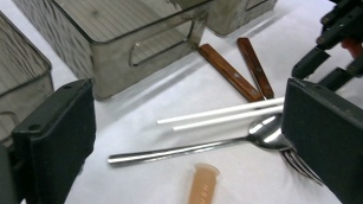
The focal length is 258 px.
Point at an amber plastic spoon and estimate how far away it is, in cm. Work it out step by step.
Location: (200, 189)
Opposite edges: (190, 189), (213, 194)
Apparent size = √((213 - 190)² + (194 - 189)²) = 24 px
Actual size ≈ 1.8 cm
Depth = focal length × actual size / apparent size = 258 × 1.8 / 24 = 19.4 cm
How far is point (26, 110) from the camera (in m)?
0.178
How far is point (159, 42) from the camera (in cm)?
32.6
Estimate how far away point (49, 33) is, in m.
0.275
